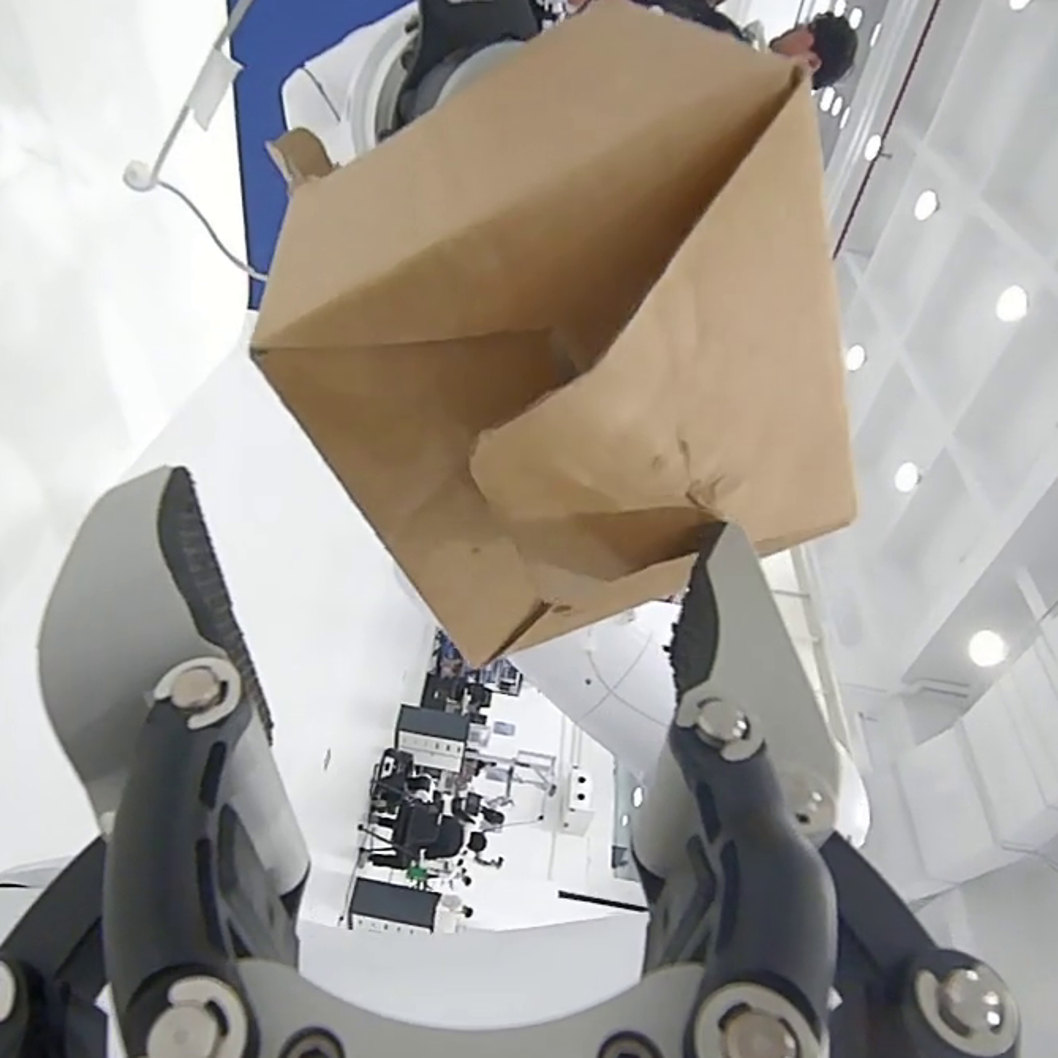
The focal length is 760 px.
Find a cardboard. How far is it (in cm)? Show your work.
Position in the image: (554, 328)
Opposite edges: (347, 490), (822, 202)
Size in pixels = sqrt((822 - 347)^2 + (490 - 202)^2) = 555 px
Real size ≈ 7.8 cm
Depth = focal length * real size / size in pixels = 760 * 7.8 / 555 = 10.7 cm
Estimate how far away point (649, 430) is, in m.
0.11
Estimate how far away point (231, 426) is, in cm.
264.5
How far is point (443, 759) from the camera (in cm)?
663.8
